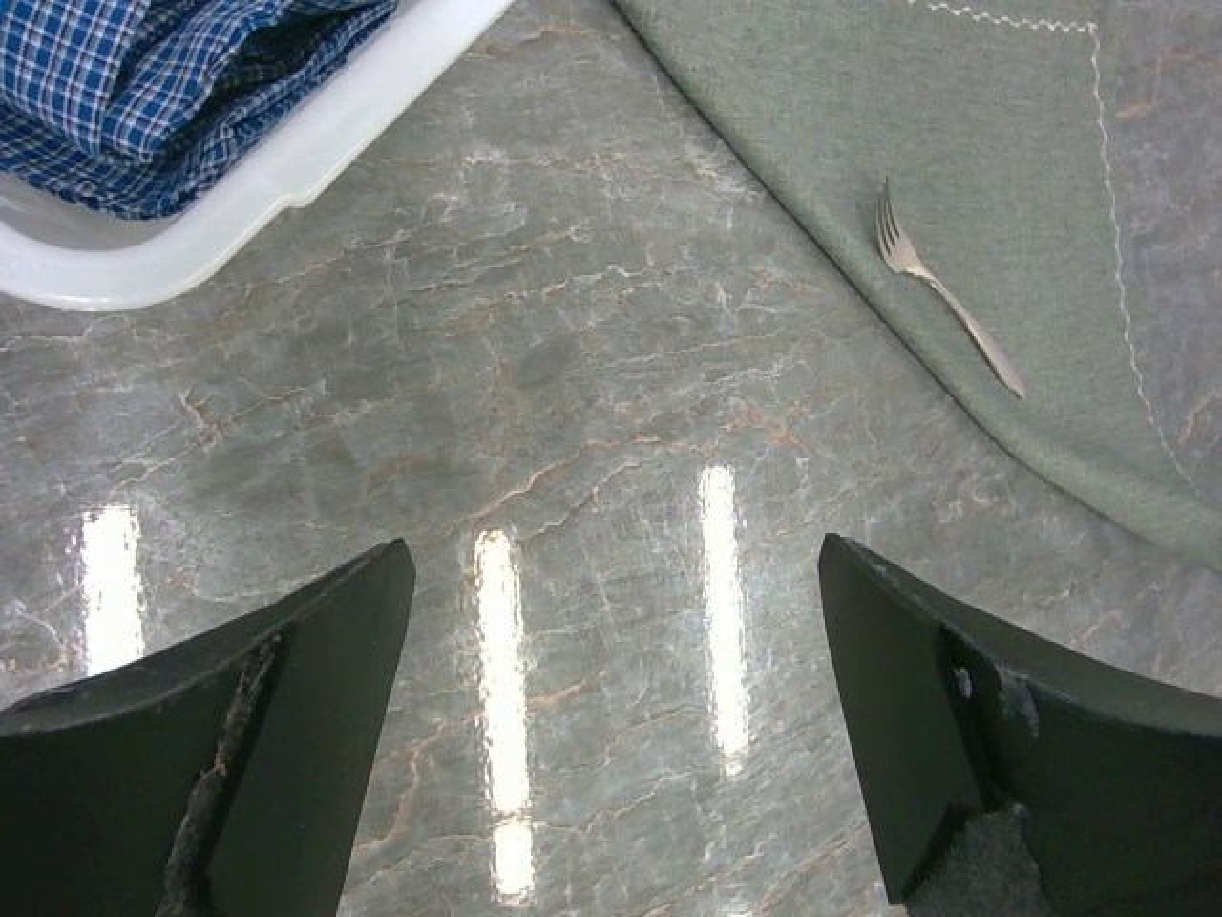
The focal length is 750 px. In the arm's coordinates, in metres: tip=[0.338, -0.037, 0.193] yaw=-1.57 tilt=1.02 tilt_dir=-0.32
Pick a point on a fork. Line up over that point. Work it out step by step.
Fork: at (898, 249)
Where the gripper would land: (415, 531)
Offset right in the picture ≈ 0.281 m
Offset up in the picture ≈ 0.165 m
Picture right, in the arm's axes = (cos(yaw), sin(yaw)) = (cos(-1.57), sin(-1.57)) = (0.001, -1.000)
Picture up, in the arm's axes = (-sin(yaw), cos(yaw)) = (1.000, 0.001)
Move = offset right × picture right + offset up × picture up = 0.281 × (0.001, -1.000) + 0.165 × (1.000, 0.001) = (0.165, -0.281) m
New position = tip + move = (0.338, -0.037) + (0.165, -0.281) = (0.503, -0.318) m
Length of the move = √(0.165² + (-0.281)²) = 0.326 m
Lined up before the move (within 0.02 m)? 0.326 ≥ 0.02, so no
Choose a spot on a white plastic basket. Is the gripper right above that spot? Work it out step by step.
White plastic basket: at (69, 256)
Where the gripper would land: (415, 531)
Offset right in the picture ≈ -0.104 m
Offset up in the picture ≈ 0.068 m
Picture right, in the arm's axes = (cos(yaw), sin(yaw)) = (cos(-1.57), sin(-1.57)) = (0.001, -1.000)
Picture up, in the arm's axes = (-sin(yaw), cos(yaw)) = (1.000, 0.001)
Move = offset right × picture right + offset up × picture up = -0.104 × (0.001, -1.000) + 0.068 × (1.000, 0.001) = (0.068, 0.104) m
New position = tip + move = (0.338, -0.037) + (0.068, 0.104) = (0.406, 0.067) m
Length of the move = √(0.068² + 0.104²) = 0.124 m
Lined up (within 0.02 m)? 0.124 ≥ 0.02, so no
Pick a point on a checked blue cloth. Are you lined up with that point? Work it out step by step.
Checked blue cloth: at (134, 100)
Where the gripper would land: (415, 531)
Offset right in the picture ≈ -0.096 m
Offset up in the picture ≈ 0.121 m
Picture right, in the arm's axes = (cos(yaw), sin(yaw)) = (cos(-1.57), sin(-1.57)) = (0.001, -1.000)
Picture up, in the arm's axes = (-sin(yaw), cos(yaw)) = (1.000, 0.001)
Move = offset right × picture right + offset up × picture up = -0.096 × (0.001, -1.000) + 0.121 × (1.000, 0.001) = (0.121, 0.096) m
New position = tip + move = (0.338, -0.037) + (0.121, 0.096) = (0.459, 0.059) m
Length of the move = √(0.121² + 0.096²) = 0.154 m
Lined up (within 0.02 m)? 0.154 ≥ 0.02, so no
